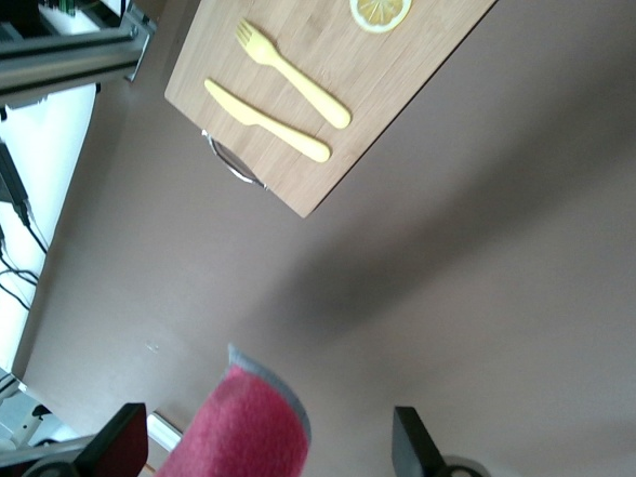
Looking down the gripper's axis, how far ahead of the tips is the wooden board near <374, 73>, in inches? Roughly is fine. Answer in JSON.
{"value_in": 11}

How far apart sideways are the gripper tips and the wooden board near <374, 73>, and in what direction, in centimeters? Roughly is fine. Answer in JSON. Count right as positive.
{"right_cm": 9}

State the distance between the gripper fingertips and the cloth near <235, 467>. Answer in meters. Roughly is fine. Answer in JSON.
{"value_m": 0.05}

